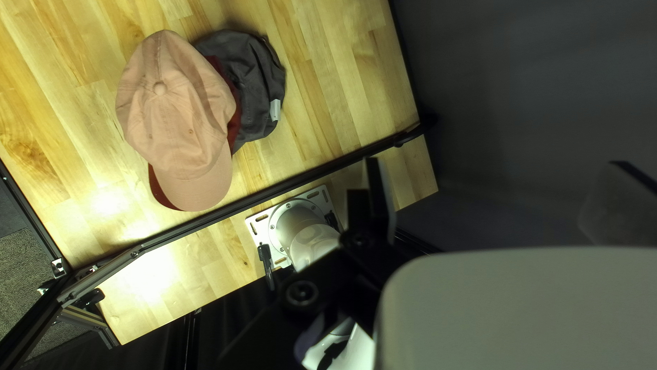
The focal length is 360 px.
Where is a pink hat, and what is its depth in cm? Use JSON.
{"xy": [174, 97], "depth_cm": 52.2}
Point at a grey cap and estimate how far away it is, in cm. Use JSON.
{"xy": [243, 50], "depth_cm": 61.3}
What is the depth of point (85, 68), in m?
0.60
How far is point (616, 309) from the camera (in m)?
0.06
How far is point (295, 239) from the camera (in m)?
0.58
